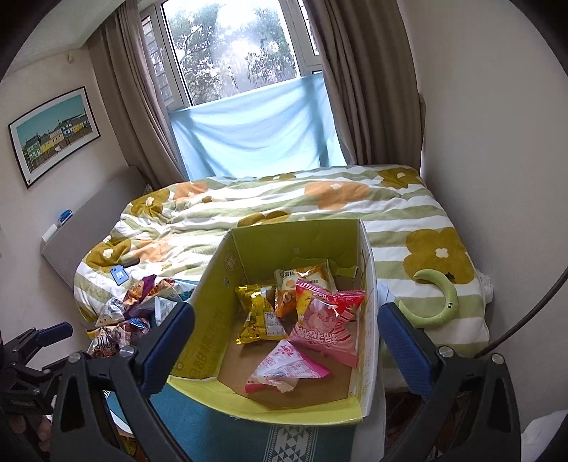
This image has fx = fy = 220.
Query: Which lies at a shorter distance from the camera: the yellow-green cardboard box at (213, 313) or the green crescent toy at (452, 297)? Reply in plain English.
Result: The yellow-green cardboard box.
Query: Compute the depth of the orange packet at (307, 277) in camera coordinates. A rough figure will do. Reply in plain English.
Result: About 0.35 meters.
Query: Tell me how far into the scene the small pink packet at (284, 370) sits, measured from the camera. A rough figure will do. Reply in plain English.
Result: It's roughly 0.24 meters from the lens.
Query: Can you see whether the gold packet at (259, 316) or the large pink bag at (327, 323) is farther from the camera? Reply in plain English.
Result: It would be the gold packet.
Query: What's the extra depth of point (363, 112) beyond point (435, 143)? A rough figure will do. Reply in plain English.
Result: About 0.17 meters further away.
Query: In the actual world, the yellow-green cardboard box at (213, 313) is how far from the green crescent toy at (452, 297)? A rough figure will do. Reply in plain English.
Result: I'd say 0.56 meters.
